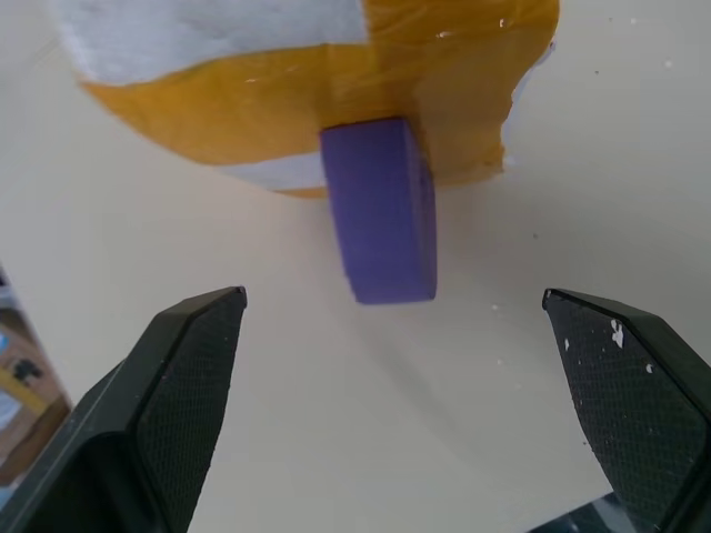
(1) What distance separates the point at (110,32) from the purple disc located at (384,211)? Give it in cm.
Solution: 6 centimetres
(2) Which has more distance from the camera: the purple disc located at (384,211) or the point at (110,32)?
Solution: The purple disc located at (384,211)
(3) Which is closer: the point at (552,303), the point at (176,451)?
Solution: The point at (176,451)
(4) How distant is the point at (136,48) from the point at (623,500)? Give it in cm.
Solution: 12 centimetres
